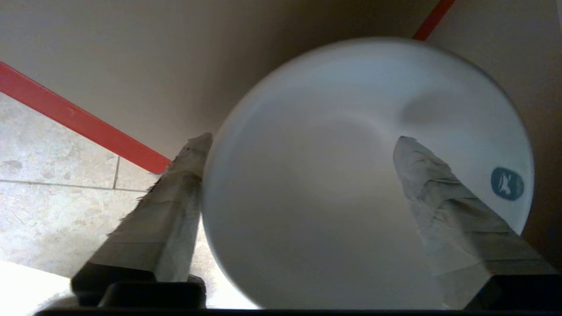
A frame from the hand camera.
Which is closer to the camera if you compare the spot at 48,224 and the spot at 328,190? Reply in plain English. -> Pretty sure it's the spot at 328,190.
Guess how far the spot at 79,189 is from the lens. Reply in plain English. -> Depth: 22.4 inches.
What's the camera's distance to the dish near 342,175? Reply in plain English. -> Depth: 6.5 inches.
Find the depth of the spot at 336,89. Reply in plain English. -> The depth is 5.3 inches.
